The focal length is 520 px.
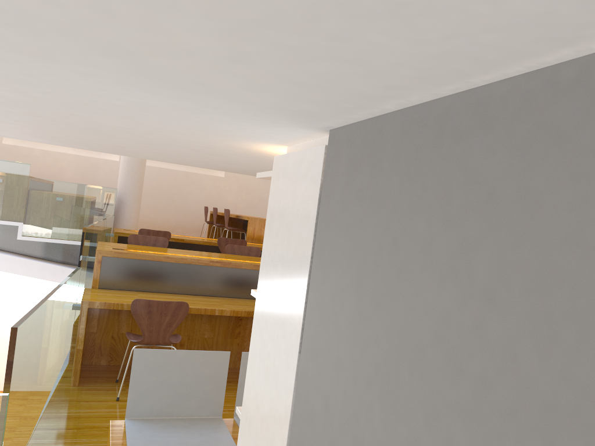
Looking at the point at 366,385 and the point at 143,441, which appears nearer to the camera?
the point at 366,385

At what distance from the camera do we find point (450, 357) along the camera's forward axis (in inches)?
23.9

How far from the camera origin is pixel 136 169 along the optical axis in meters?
8.86

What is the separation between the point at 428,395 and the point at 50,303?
2725 millimetres

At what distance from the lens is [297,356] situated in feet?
3.47

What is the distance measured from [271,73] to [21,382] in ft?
7.46

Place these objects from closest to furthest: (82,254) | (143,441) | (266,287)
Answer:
(266,287)
(143,441)
(82,254)

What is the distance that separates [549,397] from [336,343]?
0.45 m

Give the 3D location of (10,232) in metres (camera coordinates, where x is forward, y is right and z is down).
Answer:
(6.81, -3.79, 0.13)

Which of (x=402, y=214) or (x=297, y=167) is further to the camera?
(x=297, y=167)

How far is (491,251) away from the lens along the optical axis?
0.57m

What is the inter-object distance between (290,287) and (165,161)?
1.43 m

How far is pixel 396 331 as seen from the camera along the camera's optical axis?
2.37 feet

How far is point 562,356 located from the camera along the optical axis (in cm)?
46

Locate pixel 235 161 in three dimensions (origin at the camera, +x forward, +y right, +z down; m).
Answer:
(1.96, -0.24, -0.23)

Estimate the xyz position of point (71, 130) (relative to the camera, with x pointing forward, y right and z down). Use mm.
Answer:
(1643, -721, -294)

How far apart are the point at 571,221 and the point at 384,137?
39 cm

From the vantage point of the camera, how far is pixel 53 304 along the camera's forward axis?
296 cm

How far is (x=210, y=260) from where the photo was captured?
4.42 metres

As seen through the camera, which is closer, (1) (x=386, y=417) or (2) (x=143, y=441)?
(1) (x=386, y=417)

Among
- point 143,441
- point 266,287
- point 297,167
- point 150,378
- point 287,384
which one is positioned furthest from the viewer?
point 150,378

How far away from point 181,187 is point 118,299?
7.43 m

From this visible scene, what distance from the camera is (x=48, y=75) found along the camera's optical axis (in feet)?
2.85
